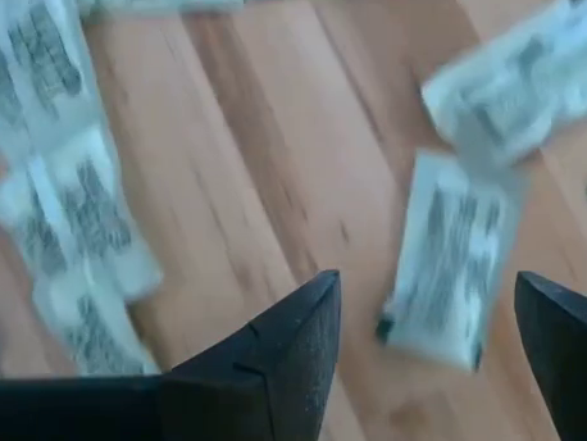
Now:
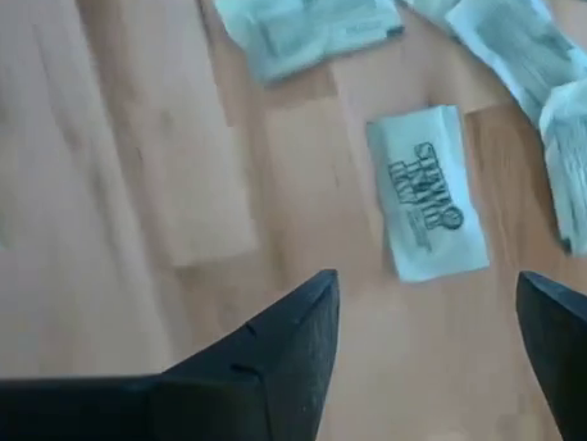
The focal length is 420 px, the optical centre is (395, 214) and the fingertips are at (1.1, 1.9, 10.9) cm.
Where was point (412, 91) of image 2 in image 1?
out of view
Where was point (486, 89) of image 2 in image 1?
out of view
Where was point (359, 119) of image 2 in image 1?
[578, 186]
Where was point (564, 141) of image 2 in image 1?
out of view
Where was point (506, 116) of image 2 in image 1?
out of view
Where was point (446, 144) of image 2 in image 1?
out of view
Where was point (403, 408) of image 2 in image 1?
out of view
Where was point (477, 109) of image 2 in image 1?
out of view
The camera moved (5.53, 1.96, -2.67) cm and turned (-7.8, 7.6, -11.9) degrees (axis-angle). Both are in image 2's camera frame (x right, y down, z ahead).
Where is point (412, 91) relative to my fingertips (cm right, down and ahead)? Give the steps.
Match in image 1: out of view, so can't triangulate
Estimated depth ≈ 15.8 cm
Right of the camera = (x - centre x) × depth / focal length = (412 - 395) × 15.8 / 420 = 0.6 cm
Down from the camera = (y - centre y) × depth / focal length = (91 - 214) × 15.8 / 420 = -4.6 cm
Offset = (right, down, depth) - fingertips = (0.6, -4.6, 15.8) - (1.1, 1.9, 10.9) = (-0.5, -6.5, 4.9) cm
Would closing now pinch that exact spot? no
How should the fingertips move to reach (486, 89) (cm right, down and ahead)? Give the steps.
Match in image 1: out of view, so can't triangulate
Estimated depth ≈ 15.8 cm
Right of the camera = (x - centre x) × depth / focal length = (486 - 395) × 15.8 / 420 = 3.4 cm
Down from the camera = (y - centre y) × depth / focal length = (89 - 214) × 15.8 / 420 = -4.7 cm
Offset = (right, down, depth) - fingertips = (3.4, -4.7, 15.8) - (1.1, 1.9, 10.9) = (2.3, -6.6, 4.9) cm
Would closing now pinch that exact spot? no
